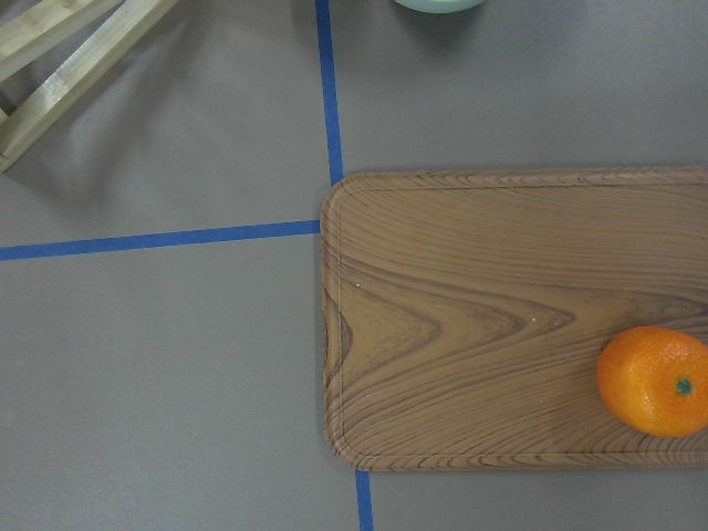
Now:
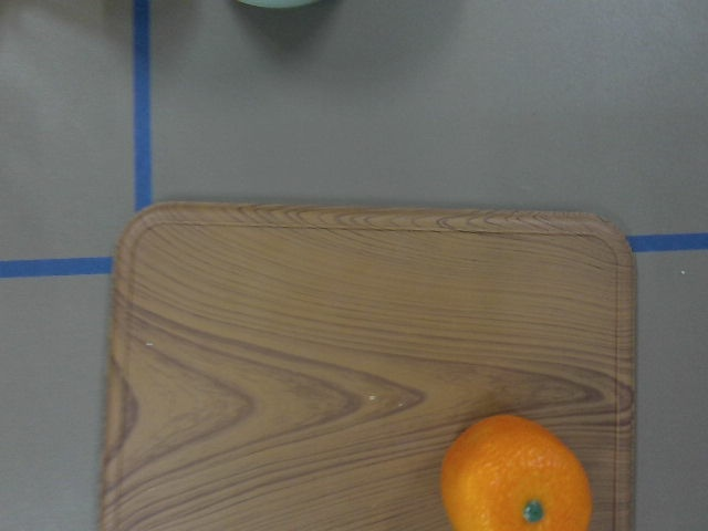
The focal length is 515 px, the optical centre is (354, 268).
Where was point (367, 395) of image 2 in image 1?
[530, 317]
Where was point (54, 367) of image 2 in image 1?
[278, 309]
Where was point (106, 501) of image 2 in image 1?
[333, 407]
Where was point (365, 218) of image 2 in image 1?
[520, 178]
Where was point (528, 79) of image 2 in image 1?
[641, 60]
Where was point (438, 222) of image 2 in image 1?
[579, 178]
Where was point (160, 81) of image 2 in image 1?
[346, 77]
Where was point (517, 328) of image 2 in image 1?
[645, 258]
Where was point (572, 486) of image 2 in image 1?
out of view
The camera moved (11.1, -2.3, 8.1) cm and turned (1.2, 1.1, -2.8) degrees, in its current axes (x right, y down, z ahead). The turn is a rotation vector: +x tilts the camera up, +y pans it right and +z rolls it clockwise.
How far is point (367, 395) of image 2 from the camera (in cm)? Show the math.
Same point in image 1: (530, 317)
Lens distortion: small
Without the rotation = (530, 317) rotated by (-1.2, -1.1, 2.8) degrees = (517, 336)
Shift in x = 517 − 367 = 150 px
Pixels from centre = 517 − 354 = 163 px
Depth = (focal length × move right − pixels from centre × move ahead) / shift = (515 × 11.1 − 163 × 8.1) / 150 = (5716.5 − 1320.3) / 150 = 4396.2 / 150 = 29.3 cm
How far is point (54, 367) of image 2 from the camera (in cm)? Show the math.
Same point in image 1: (278, 309)
Lens distortion: small
Without the rotation = (278, 309) rotated by (-1.2, -1.1, 2.8) degrees = (266, 316)
Shift in x = 266 − 54 = 212 px
Pixels from centre = 266 − 354 = -88 px
Depth = (focal length × move right − pixels from centre × move ahead) / shift = (515 × 11.1 − (-88) × 8.1) / 212 = (5716.5 − (-712.8)) / 212 = 6429.3 / 212 = 30.3 cm
